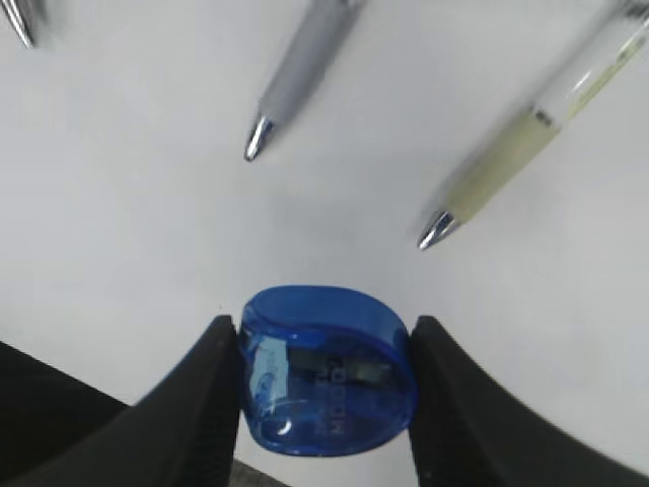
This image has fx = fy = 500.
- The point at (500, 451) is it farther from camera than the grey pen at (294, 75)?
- No
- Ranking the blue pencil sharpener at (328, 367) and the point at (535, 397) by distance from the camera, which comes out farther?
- The point at (535, 397)
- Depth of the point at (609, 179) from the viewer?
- 16.7 cm
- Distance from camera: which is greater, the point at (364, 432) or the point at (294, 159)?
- The point at (294, 159)
